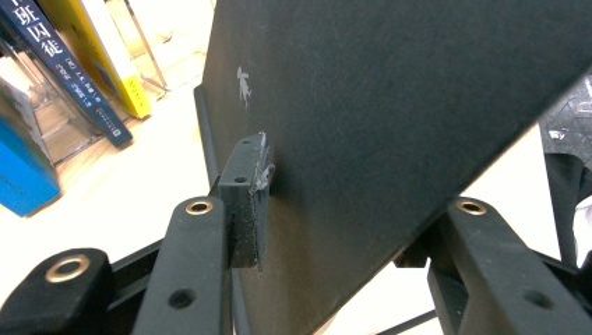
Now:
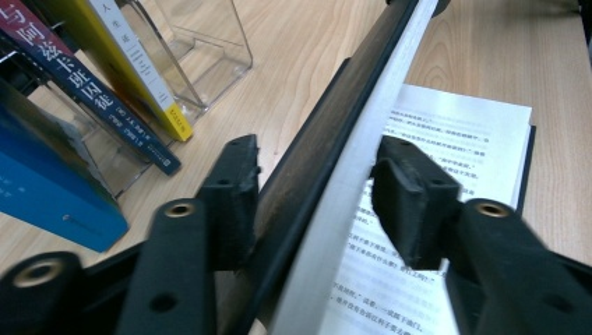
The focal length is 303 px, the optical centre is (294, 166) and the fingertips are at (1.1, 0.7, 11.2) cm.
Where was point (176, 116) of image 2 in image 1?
[135, 89]
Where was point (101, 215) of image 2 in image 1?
[35, 179]
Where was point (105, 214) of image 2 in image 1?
[40, 178]
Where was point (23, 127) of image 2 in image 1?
out of view
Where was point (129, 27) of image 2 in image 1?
out of view
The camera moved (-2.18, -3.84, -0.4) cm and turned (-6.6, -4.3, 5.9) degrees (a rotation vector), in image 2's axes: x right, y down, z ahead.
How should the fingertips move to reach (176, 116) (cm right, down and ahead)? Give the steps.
Match in image 1: (135, 89)
Lens distortion: small
Corrected for the turn = (135, 89) rotated by (6.6, 4.3, -5.9) degrees = (150, 70)
Parallax in y = 70 - 116 = -46 px
Pixels from centre = 70 - 166 = -96 px
Depth = (focal length * move down - pixels from centre * move ahead) / parallax = (303 * (-3.84) - (-96) * (-0.4)) / (-46) = (-1163.52 - 38.4) / (-46) = -1201.92 / (-46) = 26.1 cm
Right of the camera = (x - centre x) * depth / focal length = (176 - 294) * 26.1 / 303 = -10.2 cm
Down from the camera = (y - centre y) * depth / focal length = (116 - 166) * 26.1 / 303 = -4.3 cm
Offset = (right, down, depth) - fingertips = (-10.2, -4.3, 26.1) - (1.1, 0.7, 11.2) = (-11.3, -5.0, 14.9) cm
Between the fingers? no
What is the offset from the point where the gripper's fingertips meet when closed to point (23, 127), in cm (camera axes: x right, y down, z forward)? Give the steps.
Match in image 1: out of view, so can't triangulate
Depth ~ 21.6 cm
Right of the camera ~ -19.6 cm
Down from the camera ~ -2.8 cm
Offset = (right, down, depth) - fingertips = (-19.6, -2.8, 21.6) - (1.1, 0.7, 11.2) = (-20.7, -3.5, 10.4) cm
Between the fingers? no
